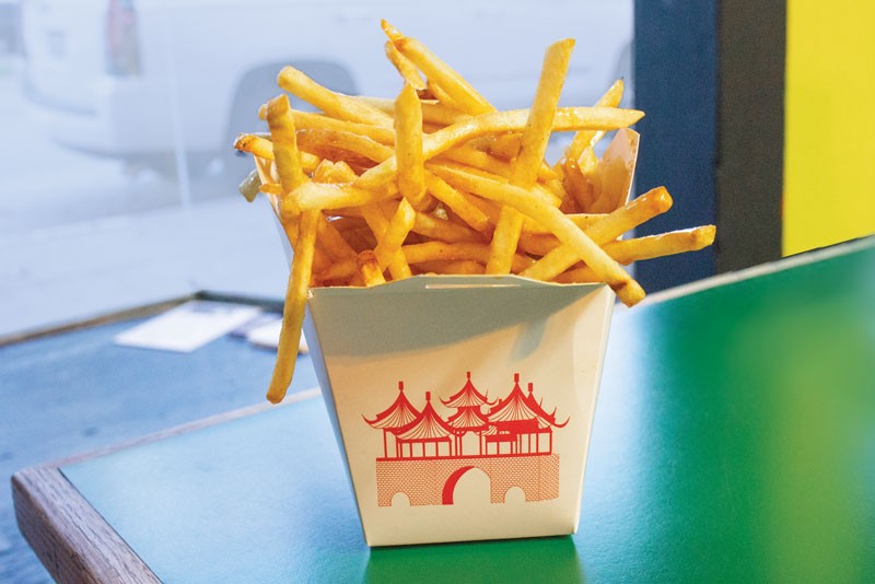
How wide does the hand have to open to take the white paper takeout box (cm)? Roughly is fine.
10
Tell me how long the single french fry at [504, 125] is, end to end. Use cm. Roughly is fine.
10
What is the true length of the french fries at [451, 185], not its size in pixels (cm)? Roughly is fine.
16
